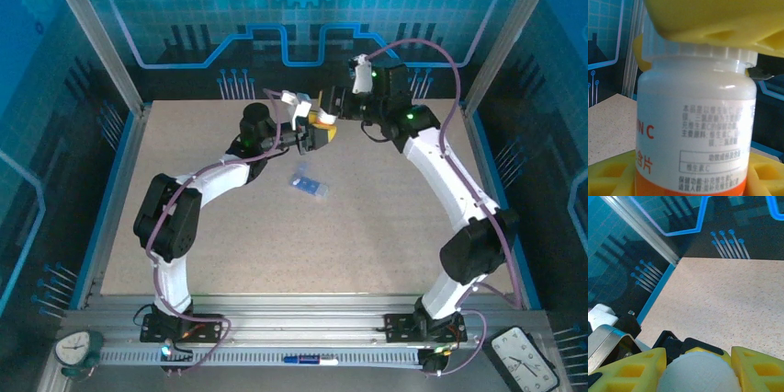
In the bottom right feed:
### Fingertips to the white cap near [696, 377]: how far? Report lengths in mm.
18mm

